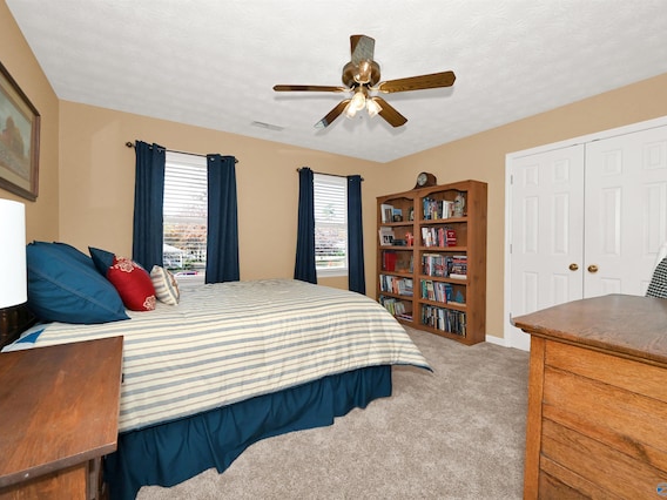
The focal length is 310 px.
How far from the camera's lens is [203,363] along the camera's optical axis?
1.59m

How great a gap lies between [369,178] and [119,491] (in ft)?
14.6

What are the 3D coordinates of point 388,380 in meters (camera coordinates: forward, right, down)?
(2.33, 0.40, 0.97)

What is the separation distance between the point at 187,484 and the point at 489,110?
12.4 feet

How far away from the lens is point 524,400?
2294mm

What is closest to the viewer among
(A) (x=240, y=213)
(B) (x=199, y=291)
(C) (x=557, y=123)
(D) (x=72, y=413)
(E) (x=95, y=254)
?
(D) (x=72, y=413)

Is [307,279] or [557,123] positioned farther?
[307,279]

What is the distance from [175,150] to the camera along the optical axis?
345cm

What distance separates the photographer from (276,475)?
5.09ft

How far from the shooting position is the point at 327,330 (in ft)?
6.61

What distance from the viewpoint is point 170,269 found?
3481 millimetres

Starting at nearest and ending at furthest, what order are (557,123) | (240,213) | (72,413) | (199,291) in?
(72,413), (199,291), (557,123), (240,213)

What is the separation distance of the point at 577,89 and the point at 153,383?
381cm

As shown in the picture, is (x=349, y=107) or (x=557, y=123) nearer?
(x=349, y=107)

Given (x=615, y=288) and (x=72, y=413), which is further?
(x=615, y=288)

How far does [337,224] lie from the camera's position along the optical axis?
4704 millimetres

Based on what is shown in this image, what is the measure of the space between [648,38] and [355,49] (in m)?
1.98

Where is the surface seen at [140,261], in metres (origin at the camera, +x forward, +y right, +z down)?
(3.19, -1.99, 0.11)

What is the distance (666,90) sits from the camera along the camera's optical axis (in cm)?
252

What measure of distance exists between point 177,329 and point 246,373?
1.43 ft

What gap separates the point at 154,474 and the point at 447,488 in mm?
1405

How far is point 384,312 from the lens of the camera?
2297 millimetres

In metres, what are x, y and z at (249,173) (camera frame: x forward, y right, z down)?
(3.90, -1.05, -0.96)
